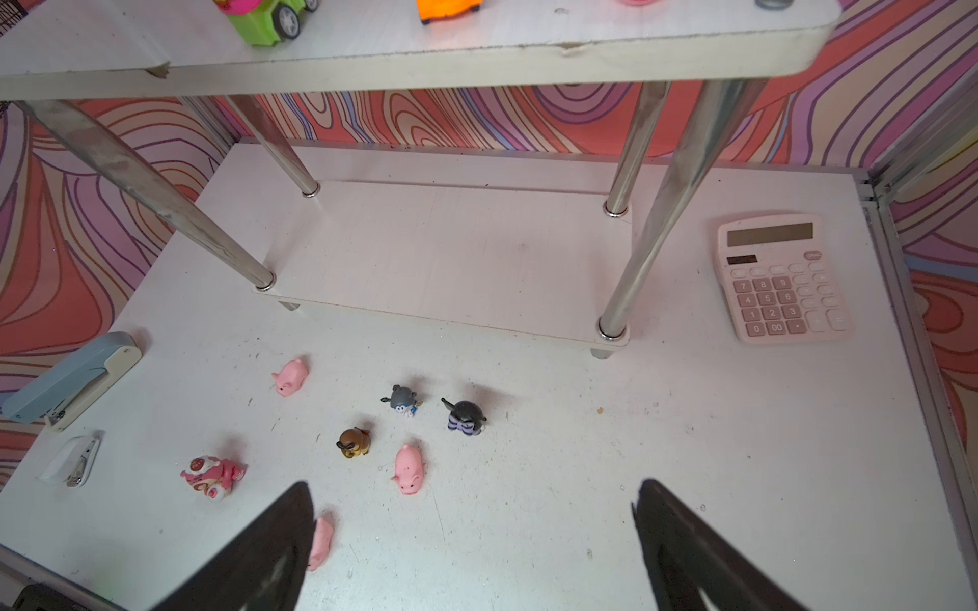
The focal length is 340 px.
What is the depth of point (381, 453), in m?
0.428
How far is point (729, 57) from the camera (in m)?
0.129
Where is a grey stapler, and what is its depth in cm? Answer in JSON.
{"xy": [69, 378], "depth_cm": 49.0}
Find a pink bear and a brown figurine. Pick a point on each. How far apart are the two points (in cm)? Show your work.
Pink bear: pixel (212, 475), depth ~ 40.5 cm
Brown figurine: pixel (353, 442), depth ~ 40.2 cm
Gap in the image plane ~ 17.2 cm
Depth gap = 40.5 - 40.2 = 0.3 cm
Distance = sqrt(gap in the image plane**2 + depth gap**2) = sqrt(17.2**2 + 0.3**2) = 17.2 cm
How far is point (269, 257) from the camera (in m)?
0.508
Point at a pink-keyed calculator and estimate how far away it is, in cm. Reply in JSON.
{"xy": [783, 278], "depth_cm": 42.3}
